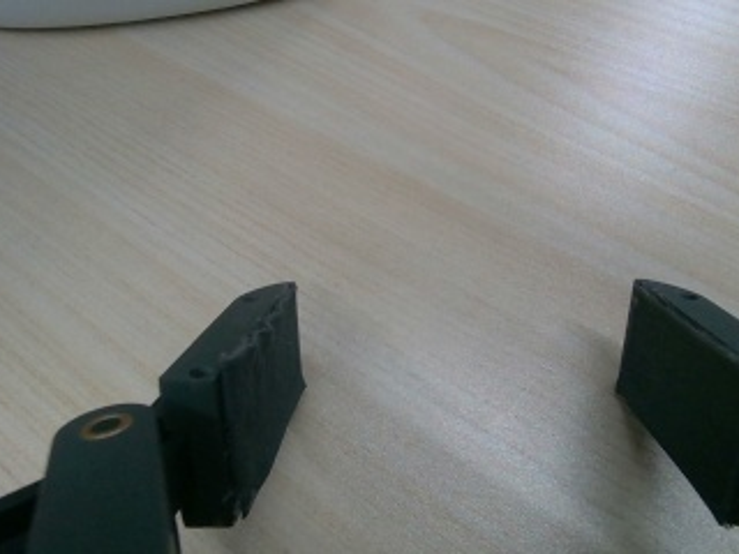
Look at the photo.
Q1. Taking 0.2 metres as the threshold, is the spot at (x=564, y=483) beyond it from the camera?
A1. nope

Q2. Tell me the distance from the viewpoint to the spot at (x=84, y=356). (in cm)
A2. 12.2 centimetres

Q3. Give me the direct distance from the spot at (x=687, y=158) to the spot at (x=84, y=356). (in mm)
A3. 164 millimetres

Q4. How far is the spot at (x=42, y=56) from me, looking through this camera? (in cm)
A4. 17.8 centimetres

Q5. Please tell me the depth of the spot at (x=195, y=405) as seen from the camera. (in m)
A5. 0.064 metres

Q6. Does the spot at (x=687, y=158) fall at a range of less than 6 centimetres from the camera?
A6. nope

